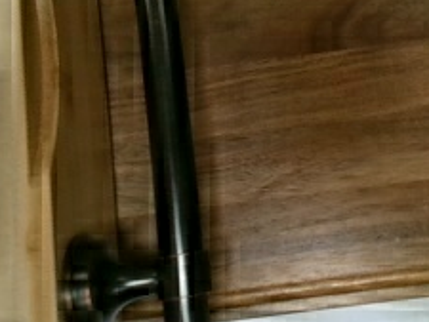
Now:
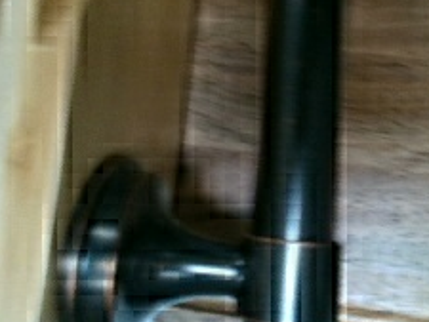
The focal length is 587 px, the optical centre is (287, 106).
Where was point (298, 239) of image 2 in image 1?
[182, 252]
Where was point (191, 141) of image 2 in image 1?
[122, 215]
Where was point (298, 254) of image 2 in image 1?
[183, 260]
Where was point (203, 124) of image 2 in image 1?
[128, 203]
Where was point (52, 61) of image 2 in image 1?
[39, 195]
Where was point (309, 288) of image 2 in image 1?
[194, 276]
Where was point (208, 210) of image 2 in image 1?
[143, 253]
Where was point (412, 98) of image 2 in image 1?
[252, 156]
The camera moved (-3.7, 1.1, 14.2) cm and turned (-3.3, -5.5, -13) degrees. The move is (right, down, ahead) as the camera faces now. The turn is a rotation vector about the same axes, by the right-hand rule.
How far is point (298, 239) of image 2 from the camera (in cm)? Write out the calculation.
Same point in image 1: (182, 252)
Lens distortion: small
Corrected for the turn = (182, 252) rotated by (3.3, 5.5, 13) degrees = (214, 195)
Parallax in x = 214 - 298 = -84 px
Pixels from centre = 214 - 287 = -73 px
Depth = (focal length × move right - pixels from centre × move ahead) / parallax = (587 × (-3.7) - (-73) × 14.2) / (-84) = (-2171.9 - (-1036.6)) / (-84) = -1135.3 / (-84) = 13.5 cm
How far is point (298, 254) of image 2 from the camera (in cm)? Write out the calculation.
Same point in image 1: (183, 260)
Lens distortion: small
Corrected for the turn = (183, 260) rotated by (3.3, 5.5, 13) degrees = (214, 202)
Parallax in x = 214 - 298 = -84 px
Pixels from centre = 214 - 287 = -73 px
Depth = (focal length × move right - pixels from centre × move ahead) / parallax = (587 × (-3.7) - (-73) × 14.2) / (-84) = (-2171.9 - (-1036.6)) / (-84) = -1135.3 / (-84) = 13.5 cm
